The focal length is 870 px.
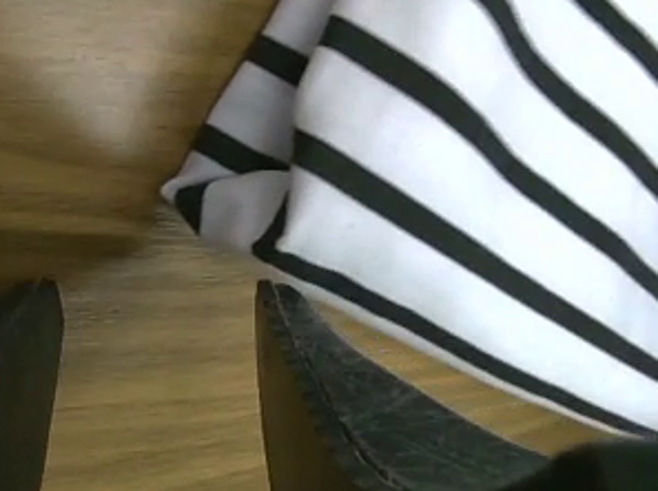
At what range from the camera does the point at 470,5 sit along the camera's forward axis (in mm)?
149

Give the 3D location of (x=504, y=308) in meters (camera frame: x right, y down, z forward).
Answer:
(0.035, 0.013, 0.187)

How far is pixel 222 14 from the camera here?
5.73 inches

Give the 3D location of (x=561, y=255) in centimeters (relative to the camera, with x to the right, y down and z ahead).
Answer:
(4.9, 0.2, 19.5)

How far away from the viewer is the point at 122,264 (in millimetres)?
156

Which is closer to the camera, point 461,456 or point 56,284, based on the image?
point 461,456

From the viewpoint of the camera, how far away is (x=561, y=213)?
190mm

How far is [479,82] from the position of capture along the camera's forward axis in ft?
0.514

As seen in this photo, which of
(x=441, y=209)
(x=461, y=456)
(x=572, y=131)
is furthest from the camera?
(x=572, y=131)

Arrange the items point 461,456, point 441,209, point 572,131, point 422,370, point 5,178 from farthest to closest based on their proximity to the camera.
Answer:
point 422,370 → point 572,131 → point 441,209 → point 5,178 → point 461,456

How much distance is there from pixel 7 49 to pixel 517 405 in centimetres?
18.9

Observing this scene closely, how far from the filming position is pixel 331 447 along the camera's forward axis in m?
0.080

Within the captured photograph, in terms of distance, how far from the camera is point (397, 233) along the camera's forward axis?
0.157 meters

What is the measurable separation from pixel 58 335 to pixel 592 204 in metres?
0.118

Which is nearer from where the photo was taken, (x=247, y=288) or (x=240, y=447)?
(x=247, y=288)

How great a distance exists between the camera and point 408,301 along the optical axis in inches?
6.52

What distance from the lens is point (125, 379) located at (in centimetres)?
16.8

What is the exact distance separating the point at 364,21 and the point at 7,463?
88 mm

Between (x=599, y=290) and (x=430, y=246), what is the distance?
6.5 centimetres

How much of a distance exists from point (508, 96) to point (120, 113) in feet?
0.235

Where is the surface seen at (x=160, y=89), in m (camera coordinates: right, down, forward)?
(-0.029, -0.027, 0.144)

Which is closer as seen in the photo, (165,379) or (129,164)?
(129,164)

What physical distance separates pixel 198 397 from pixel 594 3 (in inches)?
4.43
